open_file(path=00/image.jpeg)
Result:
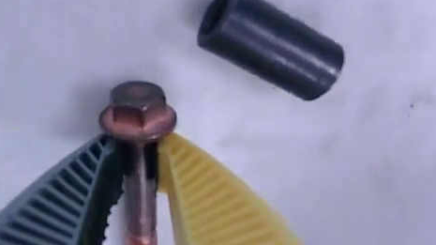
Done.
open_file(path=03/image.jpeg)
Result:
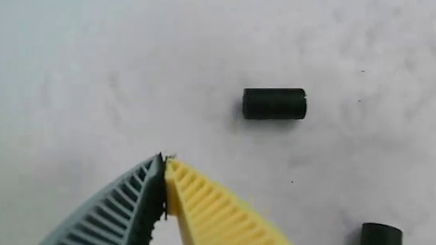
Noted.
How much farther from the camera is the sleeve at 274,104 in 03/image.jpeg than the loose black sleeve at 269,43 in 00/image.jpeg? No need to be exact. 0.11 meters
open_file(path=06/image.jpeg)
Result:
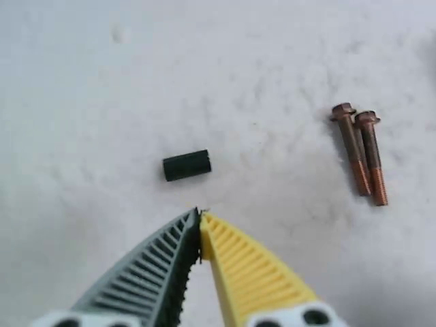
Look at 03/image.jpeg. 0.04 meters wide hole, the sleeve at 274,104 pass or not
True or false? true
